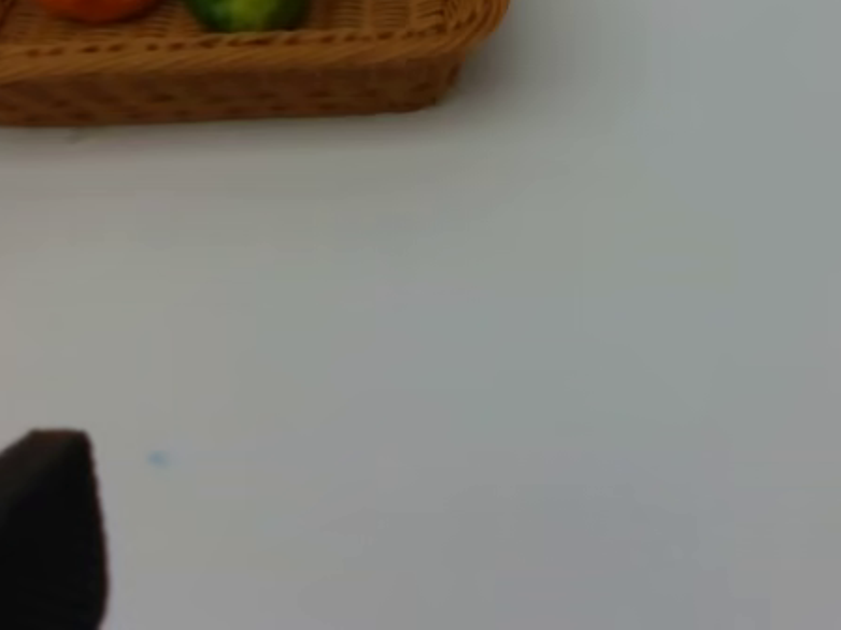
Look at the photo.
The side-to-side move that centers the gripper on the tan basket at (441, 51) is 0.025 meters left.
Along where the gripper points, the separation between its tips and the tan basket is 0.365 meters.
